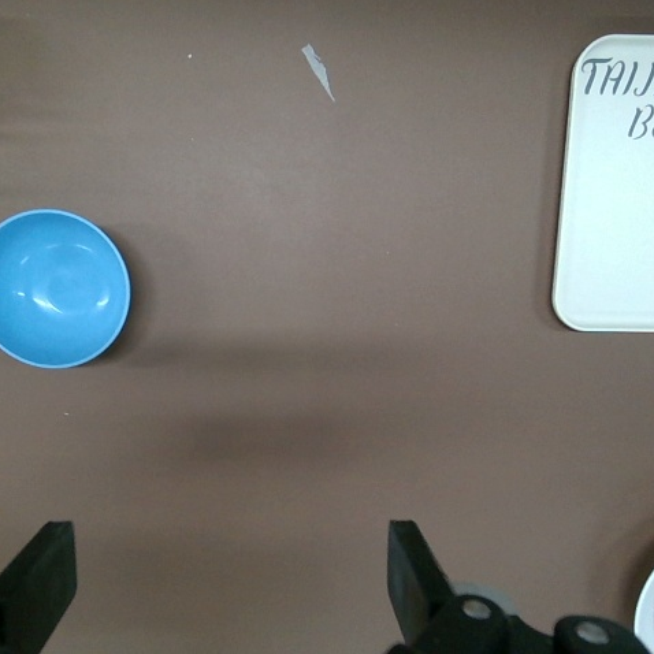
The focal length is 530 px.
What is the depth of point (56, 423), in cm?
51.7
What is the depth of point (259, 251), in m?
0.50
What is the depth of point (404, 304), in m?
0.50
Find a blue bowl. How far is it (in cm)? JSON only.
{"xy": [51, 286], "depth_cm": 48.6}
